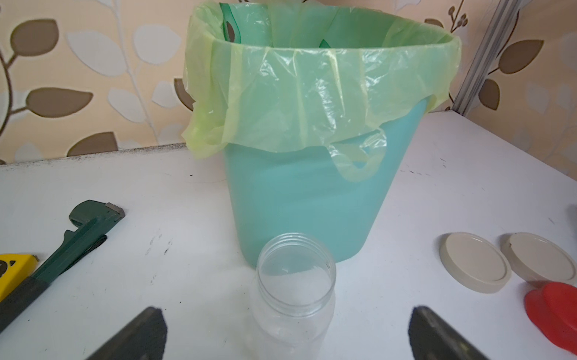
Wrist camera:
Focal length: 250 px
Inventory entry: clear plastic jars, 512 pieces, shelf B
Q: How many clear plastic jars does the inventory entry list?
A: 512 pieces
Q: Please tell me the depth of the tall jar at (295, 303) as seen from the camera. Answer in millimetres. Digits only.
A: 180
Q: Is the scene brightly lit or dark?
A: Brightly lit
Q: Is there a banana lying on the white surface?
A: No
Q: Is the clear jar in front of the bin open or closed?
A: Open, with no lid on
